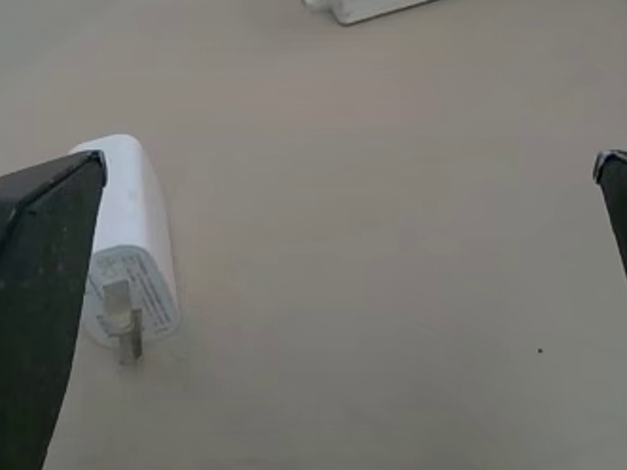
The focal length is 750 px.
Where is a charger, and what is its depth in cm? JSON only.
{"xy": [133, 254], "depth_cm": 19.9}
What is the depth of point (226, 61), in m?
0.317
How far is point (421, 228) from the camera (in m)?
0.228
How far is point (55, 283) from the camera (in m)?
0.083
